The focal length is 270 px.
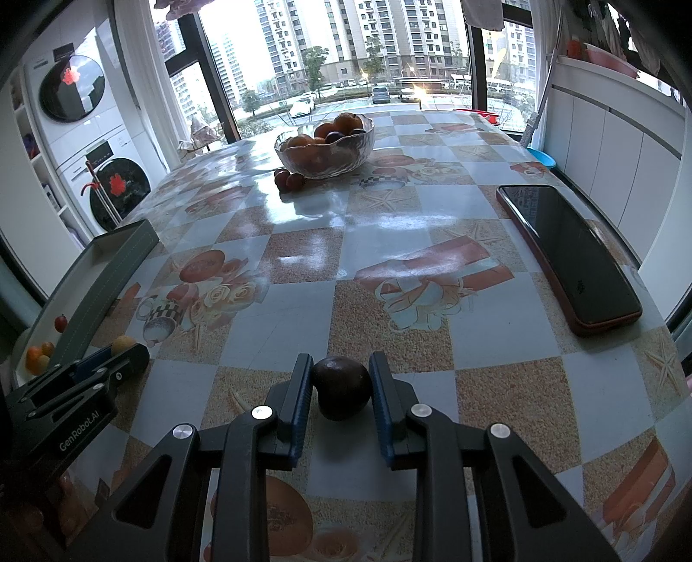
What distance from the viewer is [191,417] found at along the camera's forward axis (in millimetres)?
126

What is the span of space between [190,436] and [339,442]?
0.069 metres

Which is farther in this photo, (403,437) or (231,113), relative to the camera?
(231,113)

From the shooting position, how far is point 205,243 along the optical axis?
0.813 ft

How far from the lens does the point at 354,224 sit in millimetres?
213

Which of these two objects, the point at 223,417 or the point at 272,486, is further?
the point at 223,417

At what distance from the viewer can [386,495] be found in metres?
0.088

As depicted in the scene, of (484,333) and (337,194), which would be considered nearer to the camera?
(484,333)

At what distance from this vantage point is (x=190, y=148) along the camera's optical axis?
4.260 ft

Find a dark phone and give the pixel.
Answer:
(571, 255)

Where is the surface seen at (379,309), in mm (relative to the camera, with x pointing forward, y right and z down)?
(153, 24, 8)

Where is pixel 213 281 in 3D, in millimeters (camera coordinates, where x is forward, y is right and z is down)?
(204, -104, -12)

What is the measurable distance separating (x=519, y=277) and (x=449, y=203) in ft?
0.324

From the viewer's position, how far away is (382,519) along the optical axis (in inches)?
3.17

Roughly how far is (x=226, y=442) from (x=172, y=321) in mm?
159

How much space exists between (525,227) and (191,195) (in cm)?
45.8

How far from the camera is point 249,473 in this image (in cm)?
5.1

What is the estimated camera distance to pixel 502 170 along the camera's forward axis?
241 mm

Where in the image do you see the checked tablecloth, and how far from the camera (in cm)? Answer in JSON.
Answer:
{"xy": [389, 225], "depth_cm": 20.5}
